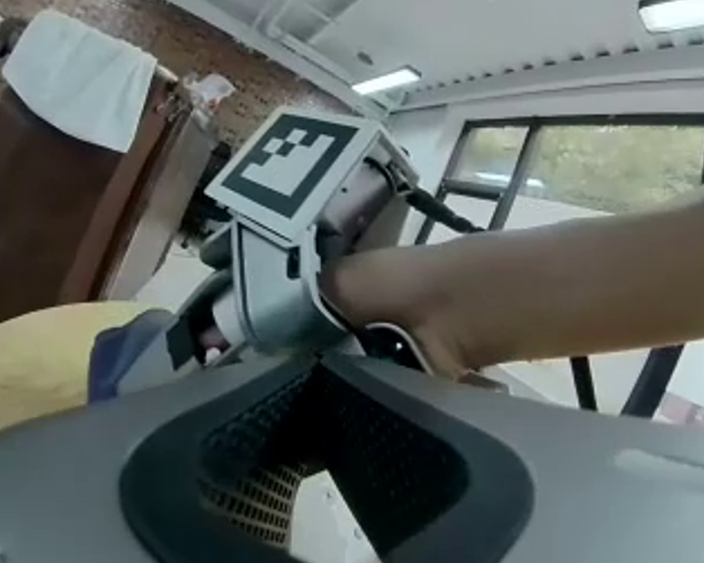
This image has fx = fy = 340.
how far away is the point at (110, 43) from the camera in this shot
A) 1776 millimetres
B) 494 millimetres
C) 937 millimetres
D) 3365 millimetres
B)
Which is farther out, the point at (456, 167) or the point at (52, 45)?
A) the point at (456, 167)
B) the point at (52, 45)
A)
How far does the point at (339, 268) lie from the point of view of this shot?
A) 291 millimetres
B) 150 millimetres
B)
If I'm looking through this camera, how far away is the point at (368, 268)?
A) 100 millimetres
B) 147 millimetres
B)
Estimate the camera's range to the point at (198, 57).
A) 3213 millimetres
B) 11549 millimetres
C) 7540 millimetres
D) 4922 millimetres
A)
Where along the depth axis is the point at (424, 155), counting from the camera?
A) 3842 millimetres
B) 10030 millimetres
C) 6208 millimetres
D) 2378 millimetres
A)
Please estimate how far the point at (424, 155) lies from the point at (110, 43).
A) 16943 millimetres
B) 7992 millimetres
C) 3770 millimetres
C)
